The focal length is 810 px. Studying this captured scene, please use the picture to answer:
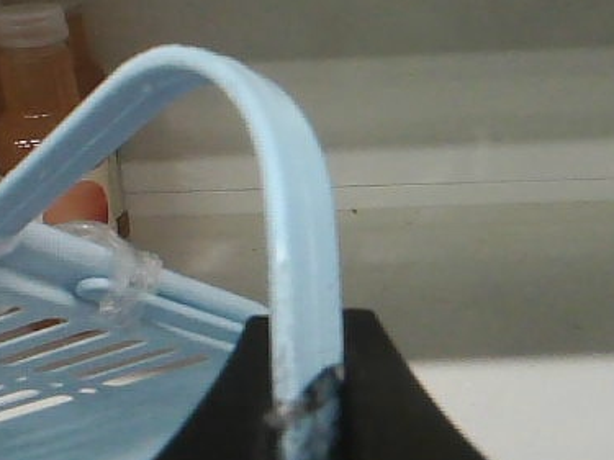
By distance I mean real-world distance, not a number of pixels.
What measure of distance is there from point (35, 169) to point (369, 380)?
0.078 metres

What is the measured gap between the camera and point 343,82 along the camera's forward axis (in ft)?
2.011

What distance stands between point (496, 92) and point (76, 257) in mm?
490

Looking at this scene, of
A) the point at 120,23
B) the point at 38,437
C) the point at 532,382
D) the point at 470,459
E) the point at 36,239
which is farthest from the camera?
the point at 120,23

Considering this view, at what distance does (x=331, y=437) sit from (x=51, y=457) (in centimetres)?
25.4

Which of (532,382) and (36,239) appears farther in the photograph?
(532,382)

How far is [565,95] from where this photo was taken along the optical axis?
615 mm

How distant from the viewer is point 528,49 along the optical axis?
59.9 centimetres

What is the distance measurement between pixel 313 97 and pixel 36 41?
235mm

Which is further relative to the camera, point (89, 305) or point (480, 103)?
point (480, 103)

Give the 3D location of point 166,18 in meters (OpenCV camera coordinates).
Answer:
(-0.104, -0.156, 0.586)

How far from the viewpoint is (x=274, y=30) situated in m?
0.594

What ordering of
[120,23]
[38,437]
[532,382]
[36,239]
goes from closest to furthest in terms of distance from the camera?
[36,239]
[38,437]
[532,382]
[120,23]

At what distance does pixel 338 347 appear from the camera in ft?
0.307

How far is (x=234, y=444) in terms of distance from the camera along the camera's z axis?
0.082 m

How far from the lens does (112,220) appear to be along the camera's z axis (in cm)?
51.1

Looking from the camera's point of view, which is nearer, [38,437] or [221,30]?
[38,437]

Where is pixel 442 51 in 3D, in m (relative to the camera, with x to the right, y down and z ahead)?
(0.103, -0.135, 0.600)

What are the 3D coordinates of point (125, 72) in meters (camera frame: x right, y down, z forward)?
(-0.028, -0.024, 0.124)

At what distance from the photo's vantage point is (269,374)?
9.5cm

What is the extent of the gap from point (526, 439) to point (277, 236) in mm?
366

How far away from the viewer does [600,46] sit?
1.958ft

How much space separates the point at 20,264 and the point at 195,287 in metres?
0.042
